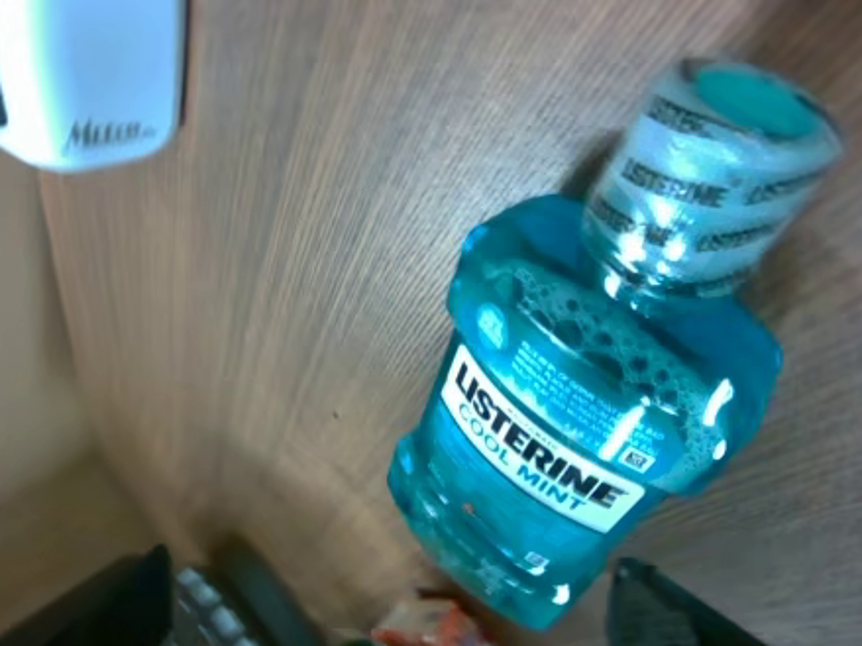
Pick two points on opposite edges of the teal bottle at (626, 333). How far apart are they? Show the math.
Physical span ≈ 6.8 cm
Opposite edges: (514, 207), (733, 454)
Span in the image = √((733 - 514)² + (454 - 207)²) = 330 px
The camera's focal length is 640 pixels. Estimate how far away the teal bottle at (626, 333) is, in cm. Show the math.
Distance = focal length · physical span / span in the image = 640 · 6.8 / 330 = 13.2 cm
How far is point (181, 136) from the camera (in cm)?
28.3
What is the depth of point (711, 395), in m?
0.120
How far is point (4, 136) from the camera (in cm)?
25.1
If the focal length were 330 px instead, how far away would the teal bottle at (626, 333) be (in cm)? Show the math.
Distance = focal length · physical span / span in the image = 330 · 6.8 / 330 = 6.8 cm
